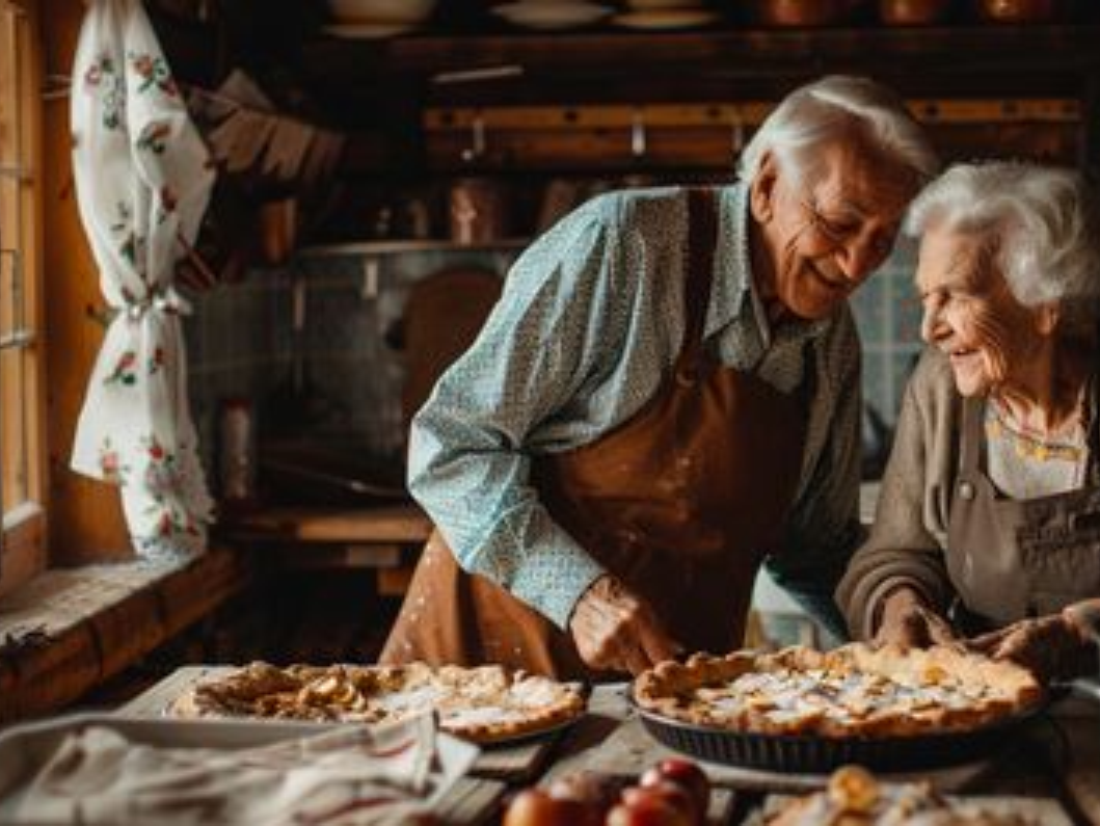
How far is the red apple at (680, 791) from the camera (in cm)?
190.9
